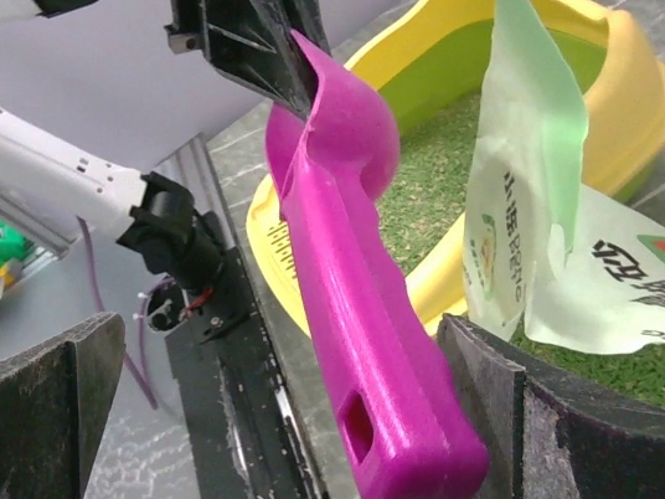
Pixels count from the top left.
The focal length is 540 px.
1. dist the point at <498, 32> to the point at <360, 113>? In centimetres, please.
Roughly 9.5 cm
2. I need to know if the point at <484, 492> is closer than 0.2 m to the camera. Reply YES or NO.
YES
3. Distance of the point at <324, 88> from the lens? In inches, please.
Roughly 7.2 in
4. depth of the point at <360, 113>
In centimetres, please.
Roughly 18.9 cm
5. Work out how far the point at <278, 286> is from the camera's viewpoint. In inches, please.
Roughly 19.4 in
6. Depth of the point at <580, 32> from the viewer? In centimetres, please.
Roughly 45.8 cm
